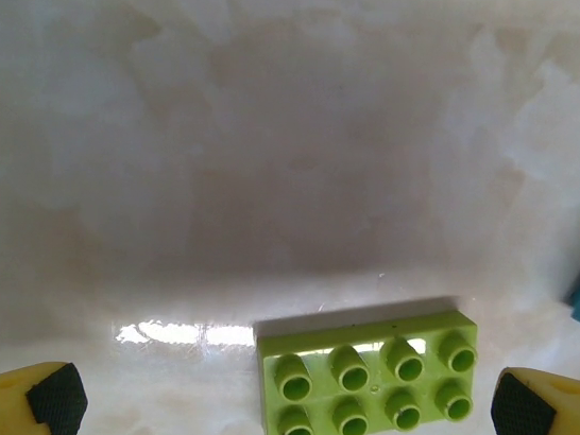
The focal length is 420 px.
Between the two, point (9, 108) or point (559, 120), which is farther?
point (559, 120)

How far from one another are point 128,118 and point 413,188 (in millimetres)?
76

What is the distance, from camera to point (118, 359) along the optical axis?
0.358 ft

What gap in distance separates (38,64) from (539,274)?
0.150m

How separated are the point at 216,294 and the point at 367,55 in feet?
0.238

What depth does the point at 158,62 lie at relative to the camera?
0.096m

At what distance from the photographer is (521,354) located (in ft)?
0.453

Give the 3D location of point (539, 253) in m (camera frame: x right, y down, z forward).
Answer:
(0.078, 0.011, 0.130)

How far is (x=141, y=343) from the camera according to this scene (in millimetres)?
110

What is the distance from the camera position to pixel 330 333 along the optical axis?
0.387ft

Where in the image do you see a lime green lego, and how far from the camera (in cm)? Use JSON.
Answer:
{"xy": [370, 379], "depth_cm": 11.0}

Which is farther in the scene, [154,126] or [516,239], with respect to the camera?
[516,239]

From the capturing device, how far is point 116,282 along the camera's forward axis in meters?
0.105

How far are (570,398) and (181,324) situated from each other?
8.8 cm

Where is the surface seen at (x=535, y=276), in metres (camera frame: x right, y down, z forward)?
(0.078, 0.019, 0.132)

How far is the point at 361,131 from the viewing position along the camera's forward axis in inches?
4.32

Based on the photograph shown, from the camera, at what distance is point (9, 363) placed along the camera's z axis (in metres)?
0.103
